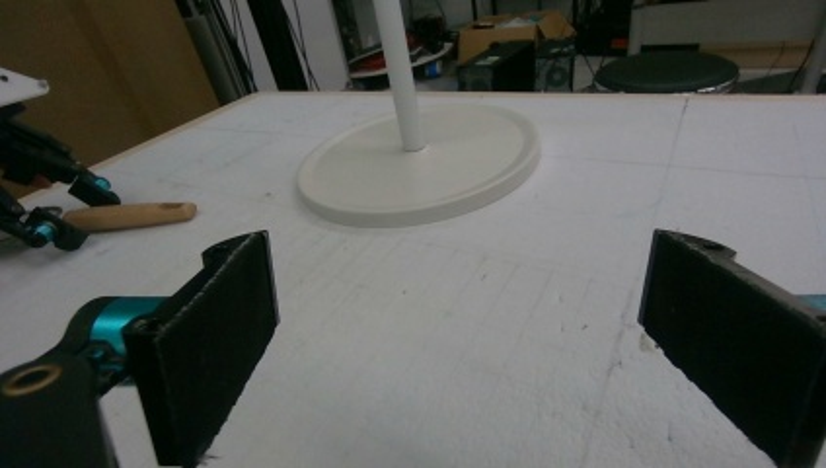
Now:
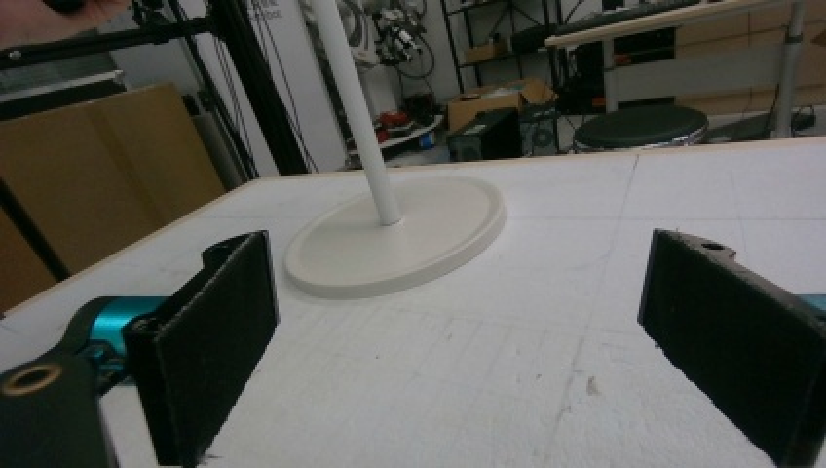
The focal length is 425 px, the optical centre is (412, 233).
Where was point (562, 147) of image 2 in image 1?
[575, 88]
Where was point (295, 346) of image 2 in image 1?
[312, 272]
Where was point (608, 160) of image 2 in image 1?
[653, 103]
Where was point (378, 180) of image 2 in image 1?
[406, 104]
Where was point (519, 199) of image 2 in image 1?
[554, 137]
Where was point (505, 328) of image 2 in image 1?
[545, 273]
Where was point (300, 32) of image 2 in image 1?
out of view
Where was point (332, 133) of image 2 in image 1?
[334, 52]
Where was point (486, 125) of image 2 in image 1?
[500, 57]
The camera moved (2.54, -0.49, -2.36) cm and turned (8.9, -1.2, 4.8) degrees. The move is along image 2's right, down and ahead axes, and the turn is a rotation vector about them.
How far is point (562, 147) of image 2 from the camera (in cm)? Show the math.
Match in image 1: (575, 88)
Lens distortion: small
With the camera's turn undone = (575, 88) rotated by (-8.9, 1.2, -4.8) degrees = (569, 145)
Parallax in x = 569 - 562 = 7 px, too small to triangulate
Estimated depth ~ 188.1 cm
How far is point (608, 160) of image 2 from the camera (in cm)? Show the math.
Match in image 1: (653, 103)
Lens distortion: small
With the camera's turn undone = (653, 103) rotated by (-8.9, 1.2, -4.8) degrees = (647, 152)
Parallax in x = 647 - 608 = 39 px
Pixels from centre = 647 - 412 = 235 px
Depth = (focal length * move right - pixels from centre * move ahead) / parallax = (425 * 2.54 - 235 * (-2.36)) / 39 = (1079.5 - (-554.6)) / 39 = 1634.1 / 39 = 41.9 cm
